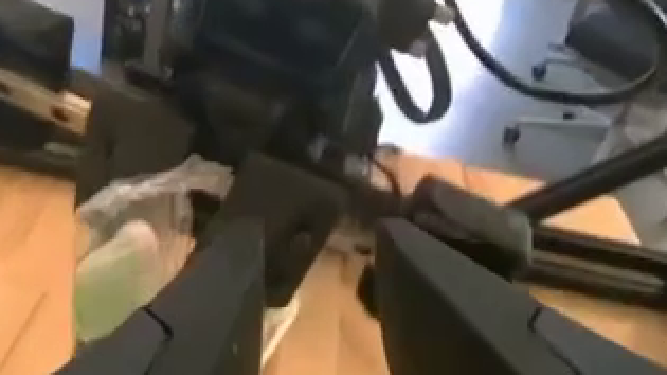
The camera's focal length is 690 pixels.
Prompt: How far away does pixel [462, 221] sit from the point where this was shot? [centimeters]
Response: 19.6 cm

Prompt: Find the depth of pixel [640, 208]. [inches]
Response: 96.2 in

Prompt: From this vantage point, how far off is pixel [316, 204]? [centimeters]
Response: 18.2 cm

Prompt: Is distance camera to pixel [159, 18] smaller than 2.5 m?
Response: Yes

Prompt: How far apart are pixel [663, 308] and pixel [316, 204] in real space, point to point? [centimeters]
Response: 58.8 cm

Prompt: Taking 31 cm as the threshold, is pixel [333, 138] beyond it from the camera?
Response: No

